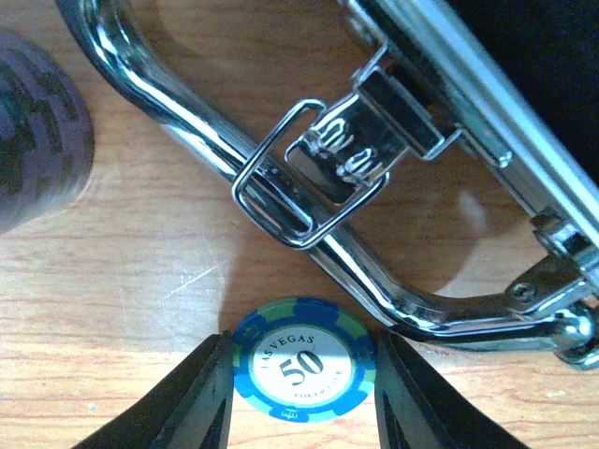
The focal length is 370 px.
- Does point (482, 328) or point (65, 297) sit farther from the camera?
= point (65, 297)
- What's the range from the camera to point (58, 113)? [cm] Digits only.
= 6.9
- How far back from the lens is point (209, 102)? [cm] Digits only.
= 7.3
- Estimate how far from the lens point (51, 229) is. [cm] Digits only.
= 8.8
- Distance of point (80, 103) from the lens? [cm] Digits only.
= 7.5
